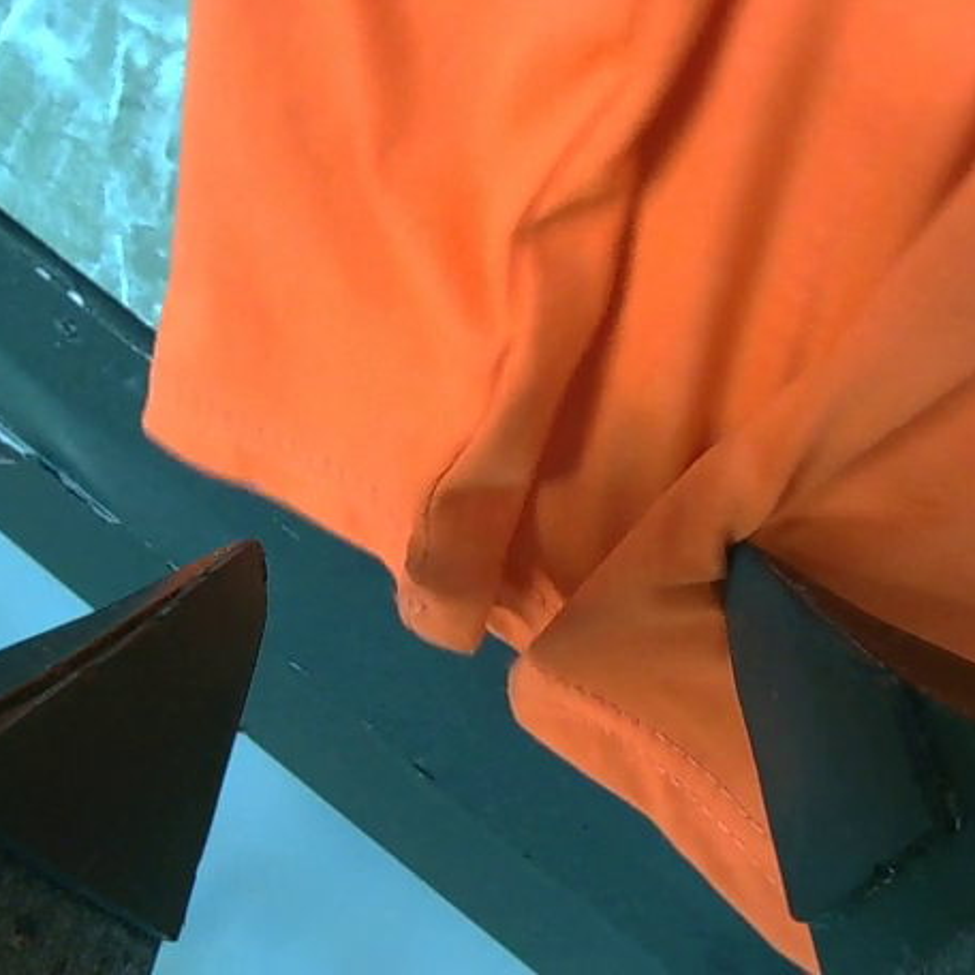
Prompt: Align with the orange cloth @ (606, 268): left or right?
Response: right

Prompt: How far to go forward till I'm level with the orange cloth, in inches?
Response: 0.9

